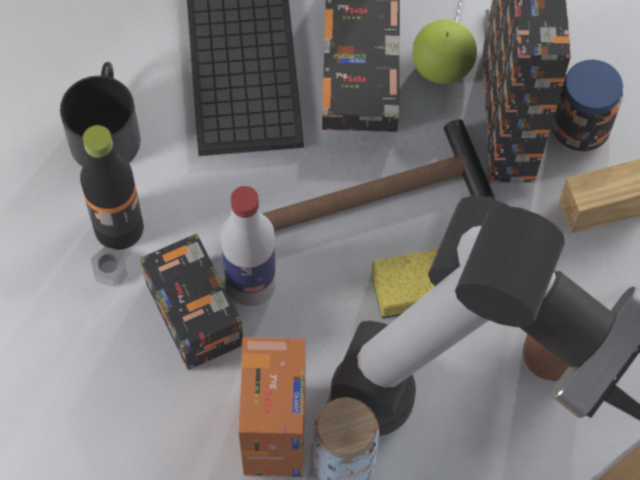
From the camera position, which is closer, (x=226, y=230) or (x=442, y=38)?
(x=226, y=230)

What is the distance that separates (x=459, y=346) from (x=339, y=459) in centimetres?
25.3

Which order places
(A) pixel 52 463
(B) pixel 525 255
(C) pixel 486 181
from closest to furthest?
(B) pixel 525 255 < (A) pixel 52 463 < (C) pixel 486 181

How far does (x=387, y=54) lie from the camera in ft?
6.720

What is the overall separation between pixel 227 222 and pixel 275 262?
120mm

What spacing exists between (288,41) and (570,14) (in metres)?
0.365

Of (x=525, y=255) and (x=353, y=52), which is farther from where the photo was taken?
(x=353, y=52)

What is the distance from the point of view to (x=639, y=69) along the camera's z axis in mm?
2089

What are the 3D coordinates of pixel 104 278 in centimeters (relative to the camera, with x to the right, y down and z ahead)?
(-25.3, 4.5, 194.4)

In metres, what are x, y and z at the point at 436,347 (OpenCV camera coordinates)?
(0.114, 0.105, 1.614)

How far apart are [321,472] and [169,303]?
0.840 feet

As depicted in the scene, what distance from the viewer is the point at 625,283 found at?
6.458 ft

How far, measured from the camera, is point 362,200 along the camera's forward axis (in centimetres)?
198.9

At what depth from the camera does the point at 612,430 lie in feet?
6.211

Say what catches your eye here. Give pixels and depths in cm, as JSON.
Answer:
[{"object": "mug", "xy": [100, 109], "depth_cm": 205.1}, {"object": "nut", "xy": [105, 257], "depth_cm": 196.4}]

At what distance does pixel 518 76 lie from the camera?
178.5 cm

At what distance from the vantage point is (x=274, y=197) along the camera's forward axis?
79.18 inches

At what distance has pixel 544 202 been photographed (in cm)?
201.1
